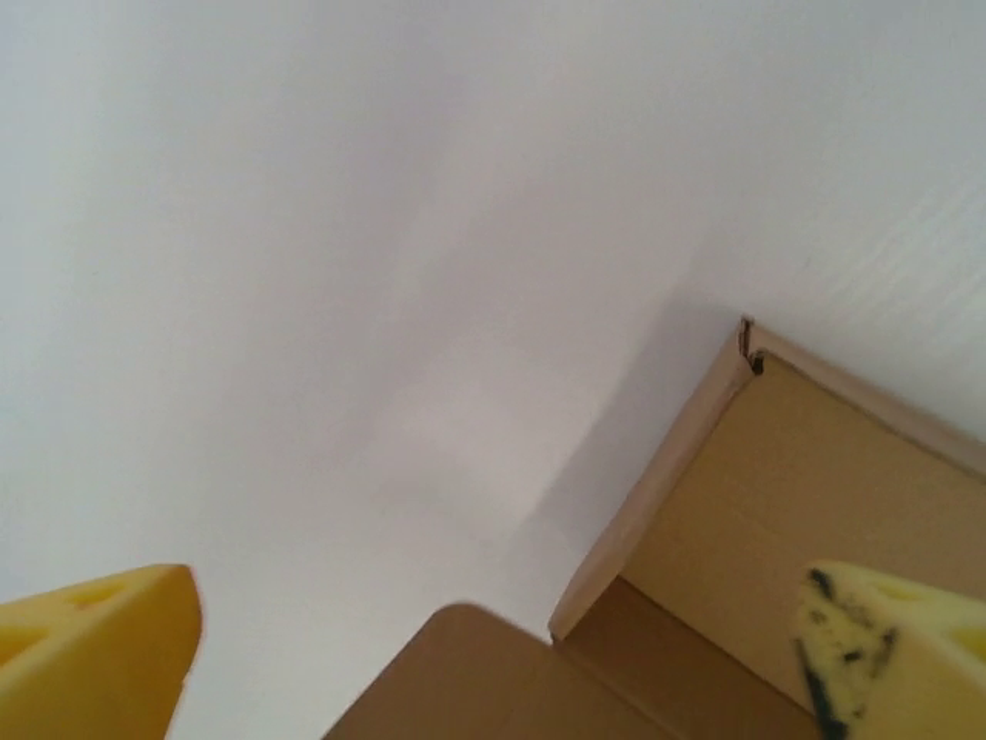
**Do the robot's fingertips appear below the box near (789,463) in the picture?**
Yes.

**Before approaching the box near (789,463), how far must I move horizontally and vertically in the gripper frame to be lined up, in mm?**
Go 85 mm right and 30 mm down.

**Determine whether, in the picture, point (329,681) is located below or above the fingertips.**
In the picture, point (329,681) is below the fingertips.

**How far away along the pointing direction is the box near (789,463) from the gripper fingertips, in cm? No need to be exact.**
Around 8 cm to go.

